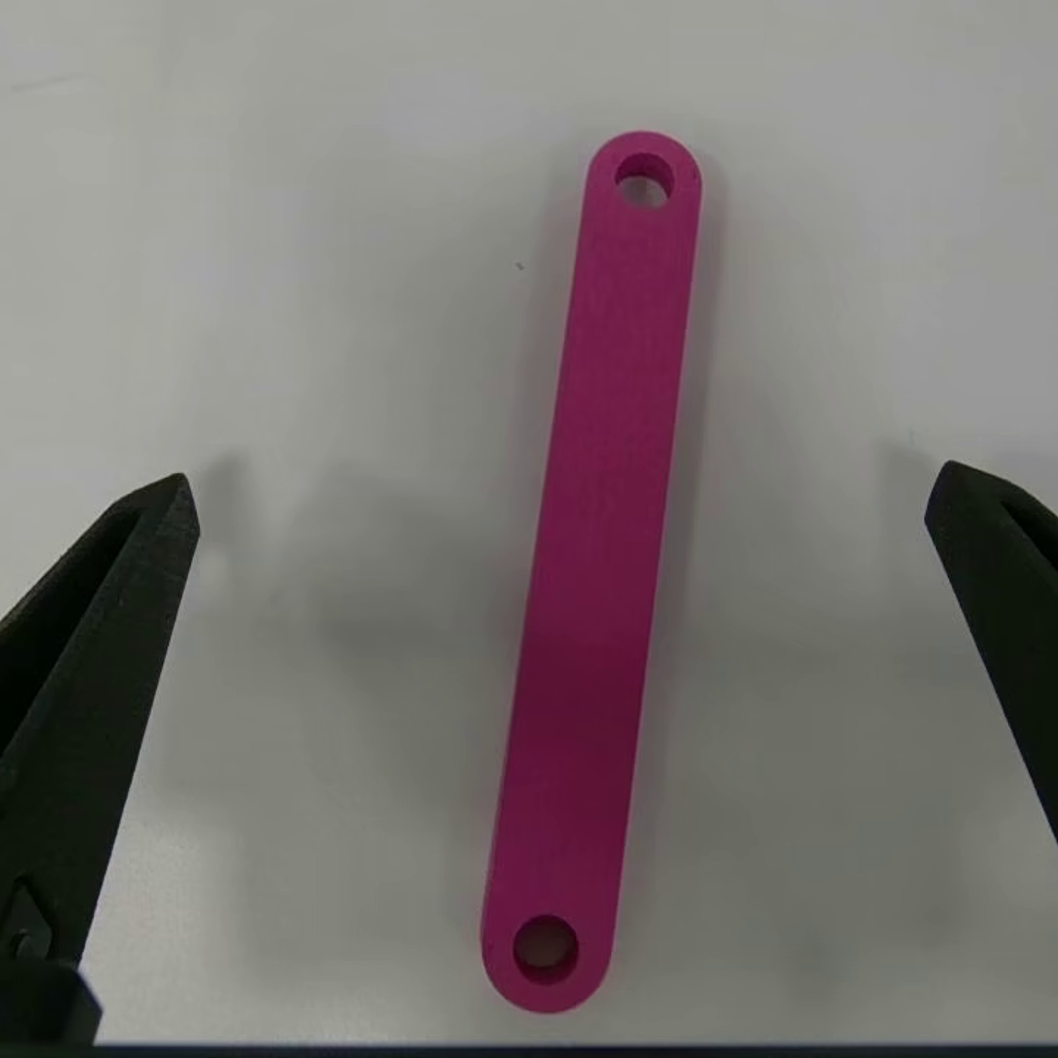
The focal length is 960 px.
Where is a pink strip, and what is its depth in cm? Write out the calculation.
Pixel: (550, 905)
Opposite edges: (533, 564), (656, 579)
Span in the image = sqrt((656 - 533)^2 + (579 - 564)^2) = 124 px
Physical span: about 1.8 cm
Distance from the camera = focal length * physical span / span in the image = 960 * 1.8 / 124 = 13.9 cm
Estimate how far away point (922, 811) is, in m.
0.139
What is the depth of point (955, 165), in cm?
15.4
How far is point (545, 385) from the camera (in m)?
0.147
